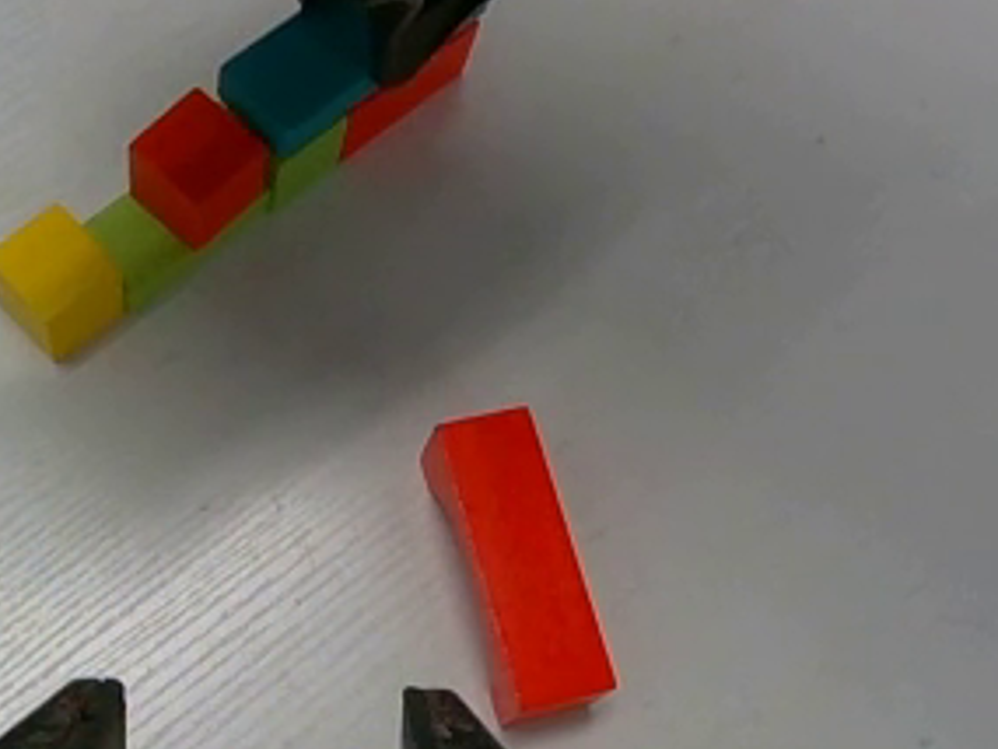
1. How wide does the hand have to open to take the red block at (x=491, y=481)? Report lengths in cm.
2.6 centimetres
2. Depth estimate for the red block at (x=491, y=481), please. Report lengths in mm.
343 millimetres
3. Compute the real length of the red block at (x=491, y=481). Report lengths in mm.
75 millimetres
